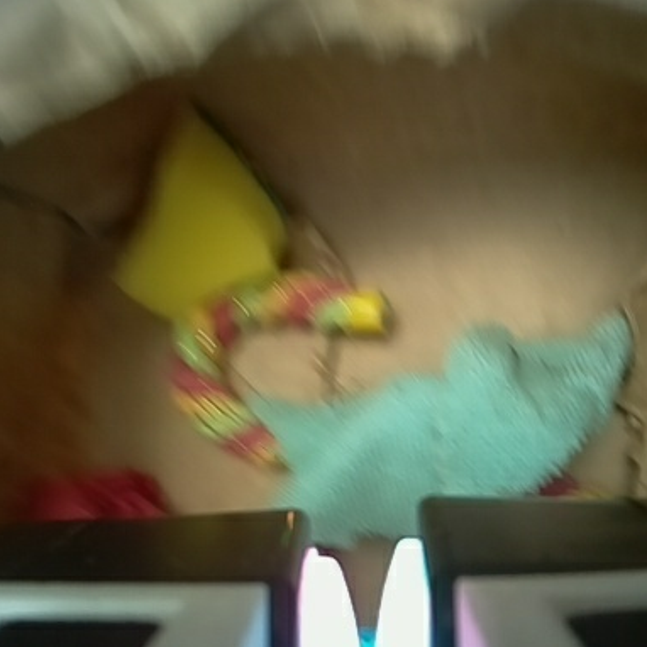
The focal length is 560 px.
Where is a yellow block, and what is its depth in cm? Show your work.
Position in the image: (212, 234)
Edge pixels: (178, 316), (240, 160)
Size in the image = √((240 - 178)² + (316 - 160)²) = 168 px
Actual size ≈ 5.5 cm
Depth = focal length · actual size / size in the image = 560 · 5.5 / 168 = 18.3 cm
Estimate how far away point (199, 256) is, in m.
0.18
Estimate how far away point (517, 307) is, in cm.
18.1
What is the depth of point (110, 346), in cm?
20.0
